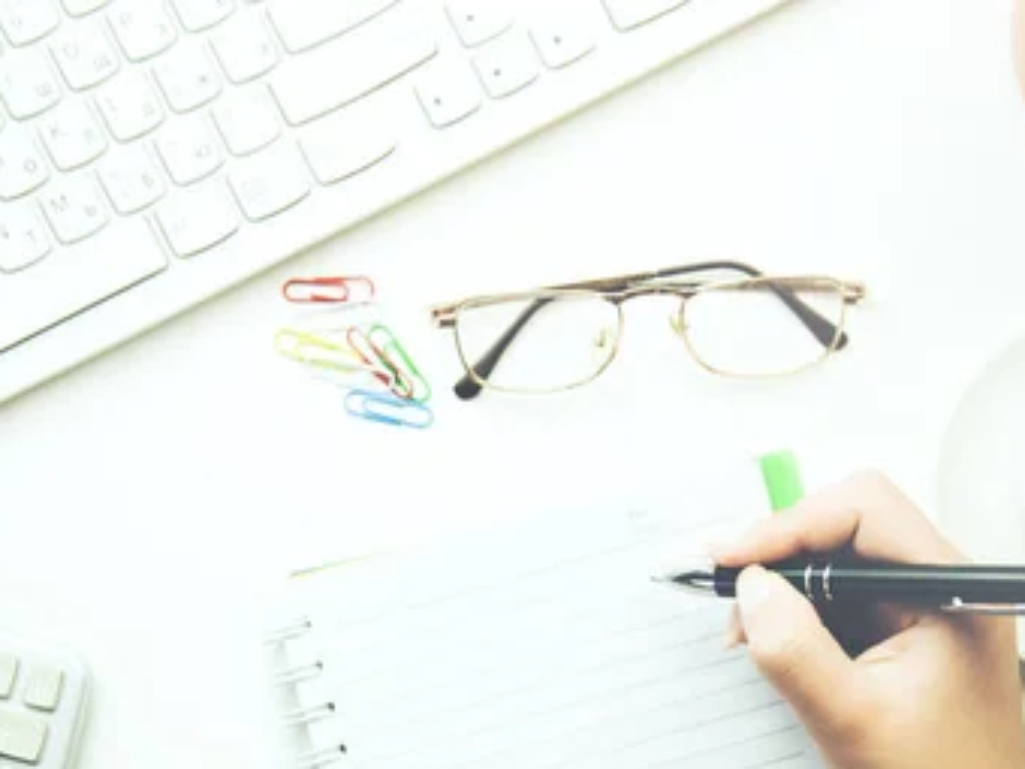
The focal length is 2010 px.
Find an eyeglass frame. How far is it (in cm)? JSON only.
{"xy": [643, 291], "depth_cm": 65.3}
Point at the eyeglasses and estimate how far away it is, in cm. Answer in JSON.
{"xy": [700, 321], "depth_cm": 66.1}
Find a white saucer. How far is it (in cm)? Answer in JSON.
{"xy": [1017, 535], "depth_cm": 64.0}
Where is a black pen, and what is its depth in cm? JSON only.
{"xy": [920, 583], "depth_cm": 59.5}
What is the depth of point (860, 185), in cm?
65.8
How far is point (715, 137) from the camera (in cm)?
65.9
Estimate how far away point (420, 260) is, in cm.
66.1
